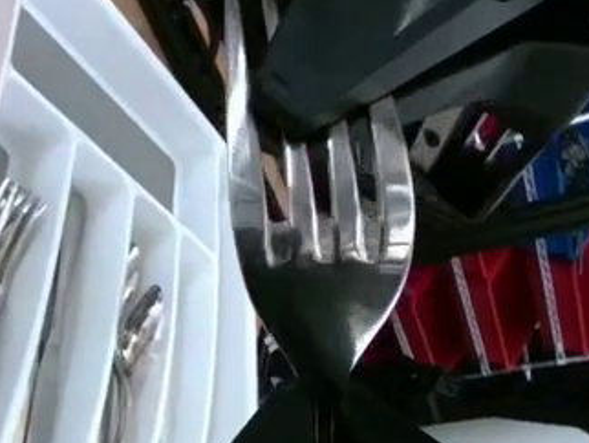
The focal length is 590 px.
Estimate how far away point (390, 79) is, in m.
0.097
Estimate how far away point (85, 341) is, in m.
0.370
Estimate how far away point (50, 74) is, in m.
0.422
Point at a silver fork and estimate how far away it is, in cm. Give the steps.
Position in the image: (326, 268)
Edges: (253, 302), (399, 292)
Span in pixels = √((399 - 253)² + (302 - 292)²) = 146 px
Physical span ≈ 2.5 cm
Depth = focal length × physical span / span in pixels = 590 × 2.5 / 146 = 10.1 cm
